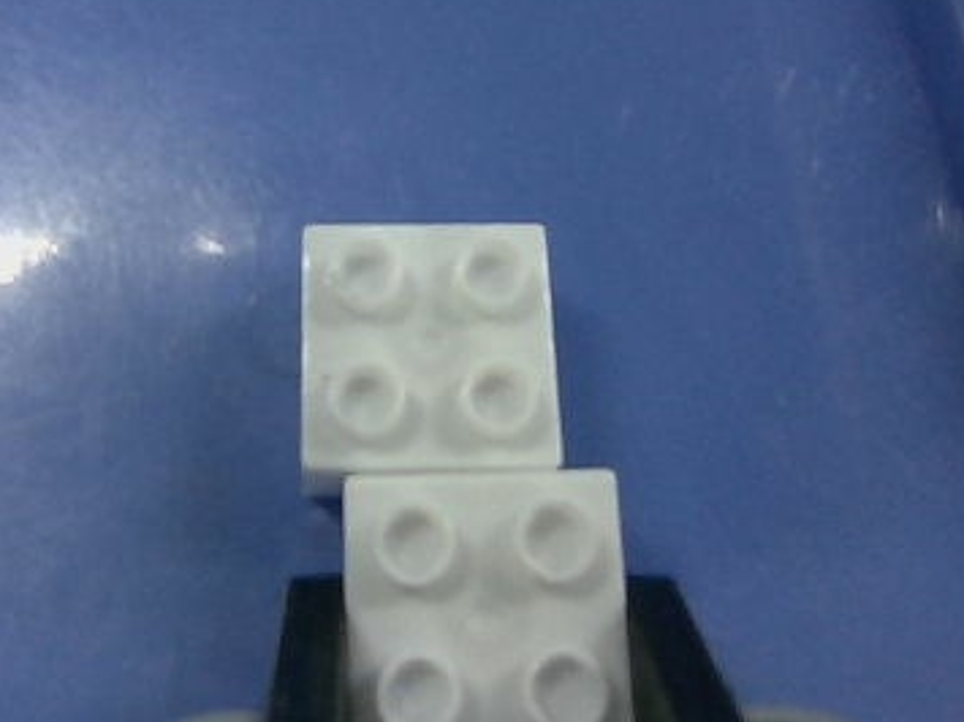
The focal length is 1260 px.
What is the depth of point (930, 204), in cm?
19.1
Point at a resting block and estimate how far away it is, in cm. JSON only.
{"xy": [427, 356], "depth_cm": 15.8}
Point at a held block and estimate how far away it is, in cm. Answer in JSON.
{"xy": [490, 622], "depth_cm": 14.5}
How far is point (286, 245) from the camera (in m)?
0.185
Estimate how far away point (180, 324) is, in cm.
18.0
